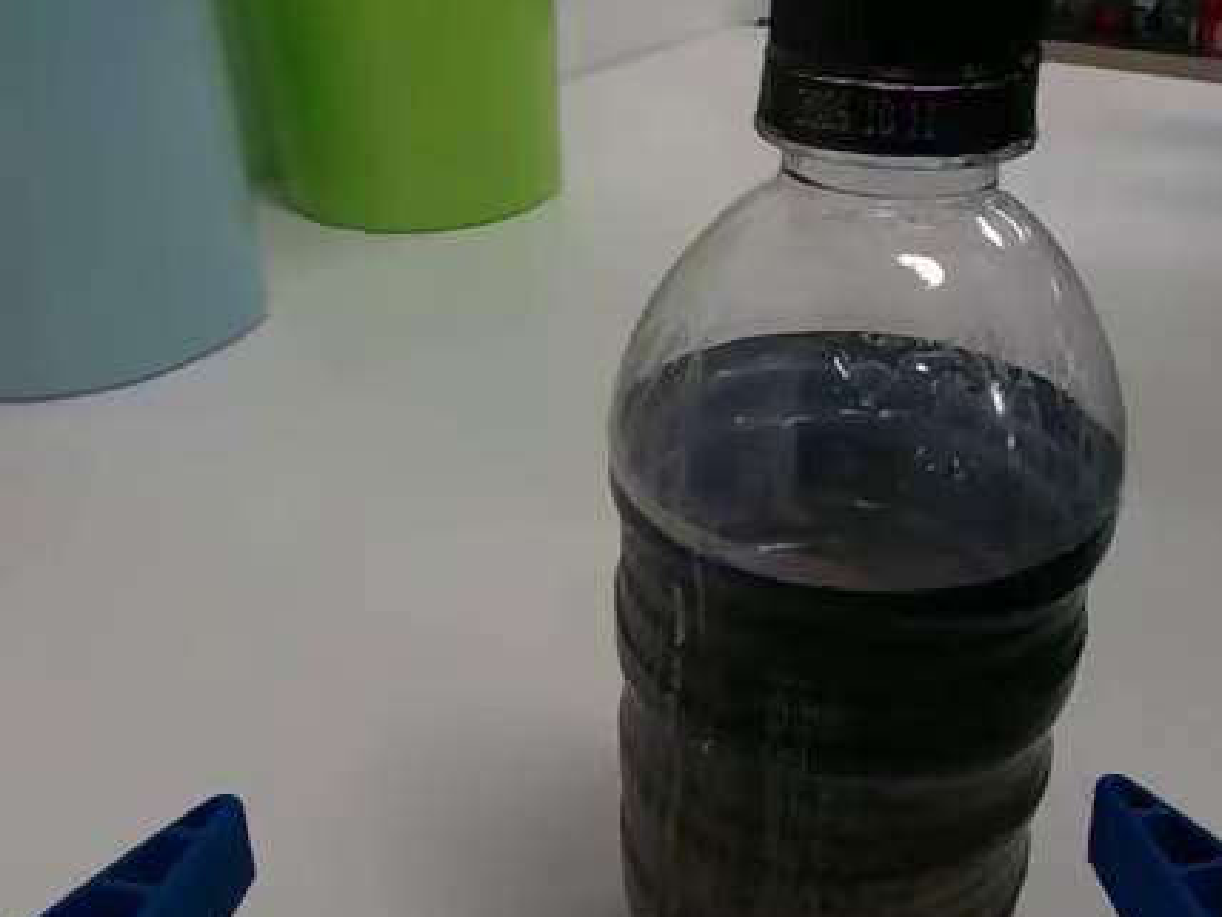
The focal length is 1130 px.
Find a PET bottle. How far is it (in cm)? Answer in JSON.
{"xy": [866, 555], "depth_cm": 12.8}
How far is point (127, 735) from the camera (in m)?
0.275
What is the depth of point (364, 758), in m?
0.266
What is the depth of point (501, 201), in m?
0.573
